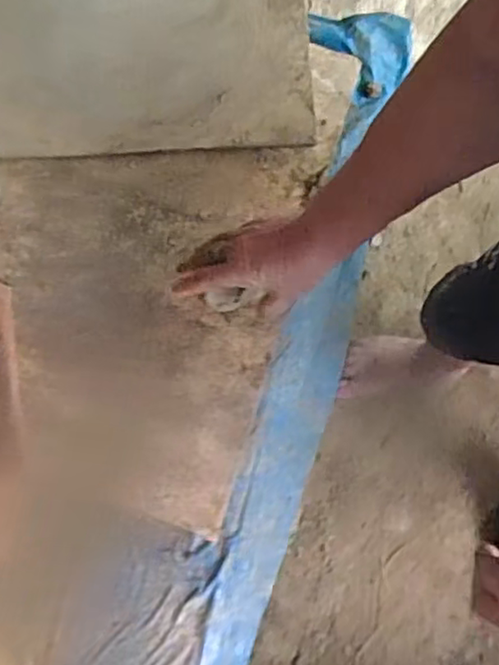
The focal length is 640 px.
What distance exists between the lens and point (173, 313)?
60.5 centimetres

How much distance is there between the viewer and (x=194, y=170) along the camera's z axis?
0.626 meters

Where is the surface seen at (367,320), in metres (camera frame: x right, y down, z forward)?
(0.195, -0.025, 1.061)

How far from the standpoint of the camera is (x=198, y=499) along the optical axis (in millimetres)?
581

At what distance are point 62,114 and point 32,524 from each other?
0.377 m

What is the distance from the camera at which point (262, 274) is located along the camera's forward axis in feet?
1.665

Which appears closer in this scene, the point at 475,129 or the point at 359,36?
the point at 475,129

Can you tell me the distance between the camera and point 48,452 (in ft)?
1.906

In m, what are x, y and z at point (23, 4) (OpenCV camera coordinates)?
(-0.242, -0.352, 0.651)

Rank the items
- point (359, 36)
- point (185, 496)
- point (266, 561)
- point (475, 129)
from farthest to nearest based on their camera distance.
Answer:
point (266, 561), point (359, 36), point (185, 496), point (475, 129)

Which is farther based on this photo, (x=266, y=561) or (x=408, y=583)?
(x=408, y=583)

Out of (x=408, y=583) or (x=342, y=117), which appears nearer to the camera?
(x=342, y=117)

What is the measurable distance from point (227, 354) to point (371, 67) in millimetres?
341

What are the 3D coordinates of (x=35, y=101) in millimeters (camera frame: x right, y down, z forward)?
(-216, -236, 632)

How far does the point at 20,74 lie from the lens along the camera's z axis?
0.639 metres

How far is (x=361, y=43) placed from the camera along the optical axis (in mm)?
649

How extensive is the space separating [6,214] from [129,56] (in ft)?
0.671

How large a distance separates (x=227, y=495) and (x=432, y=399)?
1.856ft

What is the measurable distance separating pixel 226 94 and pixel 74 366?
302 millimetres

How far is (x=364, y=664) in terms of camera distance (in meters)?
1.018

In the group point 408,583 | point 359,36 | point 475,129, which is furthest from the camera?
point 408,583

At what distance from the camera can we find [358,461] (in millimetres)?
1058

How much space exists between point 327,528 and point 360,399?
199mm
